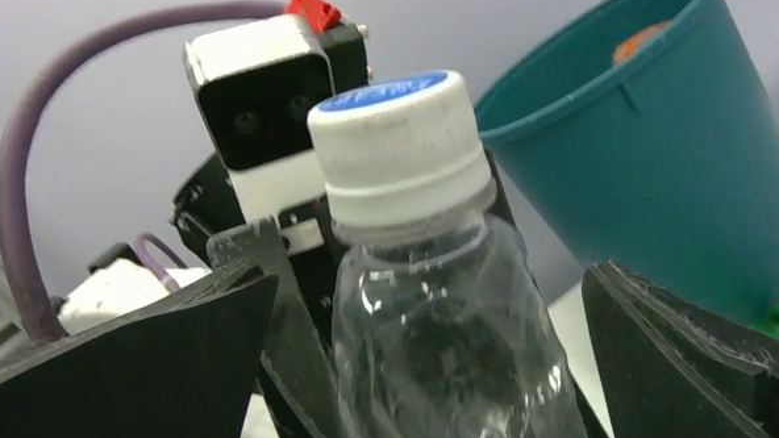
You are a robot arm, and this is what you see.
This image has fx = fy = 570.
range to the teal bin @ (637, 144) (centimetres): 41
gripper lateral delta to the teal bin (centimetres): 15 right
